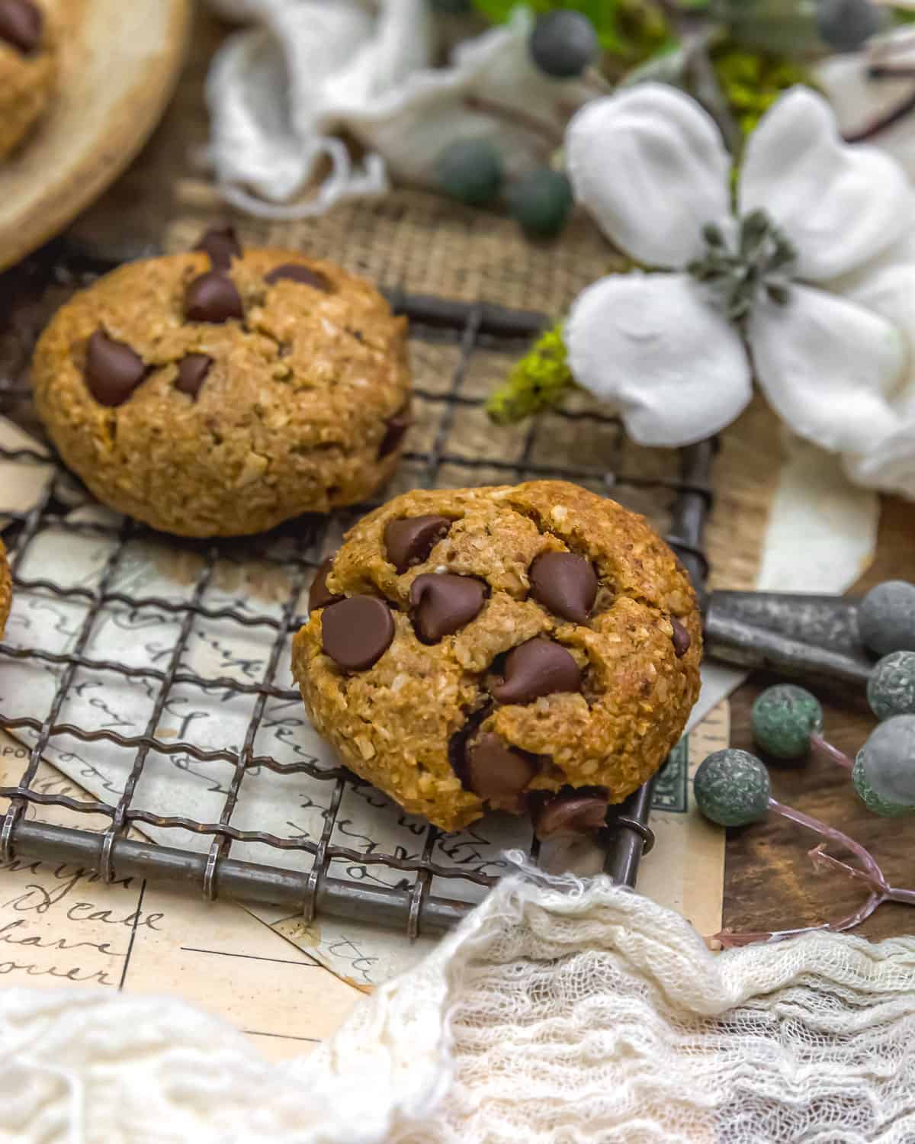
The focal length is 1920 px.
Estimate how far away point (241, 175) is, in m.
0.356
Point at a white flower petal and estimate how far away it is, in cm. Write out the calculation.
Pixel: (659, 356)
Edges: (581, 294), (734, 418)
Size in the image = √((734 − 581)² + (418 − 294)²) = 197 px
Physical size ≈ 3.1 cm
Distance from the camera = focal length × physical size ÷ size in the image = 1920 × 3.1 ÷ 197 = 30.2 cm
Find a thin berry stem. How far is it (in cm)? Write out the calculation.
Pixel: (835, 865)
Edges: (711, 940), (874, 858)
Size in the image = √((874 − 711)² + (940 − 858)²) = 182 px
Physical size ≈ 2.5 cm
Distance from the camera = focal length × physical size ÷ size in the image = 1920 × 2.5 ÷ 182 = 26.4 cm
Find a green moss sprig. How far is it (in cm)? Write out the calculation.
Pixel: (533, 381)
Edges: (496, 423), (564, 342)
Size in the image = √((564 − 496)² + (423 − 342)²) = 106 px
Physical size ≈ 1.7 cm
Distance from the camera = focal length × physical size ÷ size in the image = 1920 × 1.7 ÷ 106 = 30.8 cm
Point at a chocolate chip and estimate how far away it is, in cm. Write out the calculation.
Pixel: (537, 672)
Edges: (489, 689), (574, 660)
Size in the image = √((574 − 489)² + (689 − 660)²) = 90 px
Physical size ≈ 1.2 cm
Distance from the camera = focal length × physical size ÷ size in the image = 1920 × 1.2 ÷ 90 = 25.6 cm
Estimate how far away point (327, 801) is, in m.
0.274
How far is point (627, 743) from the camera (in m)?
0.258
